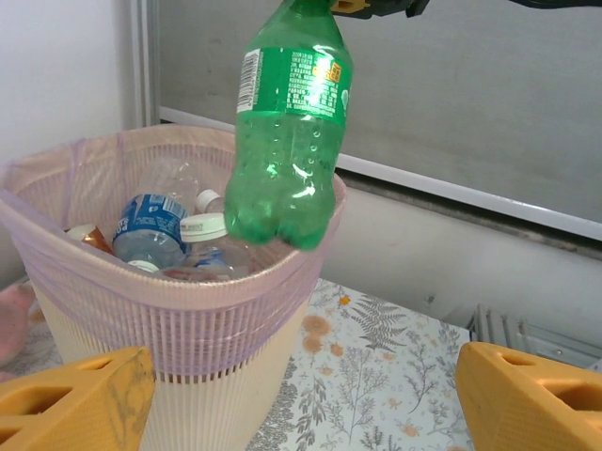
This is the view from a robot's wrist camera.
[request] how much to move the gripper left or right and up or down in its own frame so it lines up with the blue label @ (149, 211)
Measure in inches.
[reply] 5.3 to the left, then 2.3 down
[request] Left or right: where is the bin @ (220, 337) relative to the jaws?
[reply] left
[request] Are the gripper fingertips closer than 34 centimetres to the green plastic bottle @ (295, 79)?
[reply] yes
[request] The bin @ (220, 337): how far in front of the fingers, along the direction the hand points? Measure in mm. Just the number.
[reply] 109
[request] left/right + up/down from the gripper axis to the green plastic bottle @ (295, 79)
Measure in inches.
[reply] 0.2 to the left, then 2.3 up
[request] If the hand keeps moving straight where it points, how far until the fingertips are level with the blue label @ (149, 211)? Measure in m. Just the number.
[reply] 0.231
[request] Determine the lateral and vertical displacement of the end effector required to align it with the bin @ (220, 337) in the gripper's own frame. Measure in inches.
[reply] 2.0 to the left, then 3.6 down
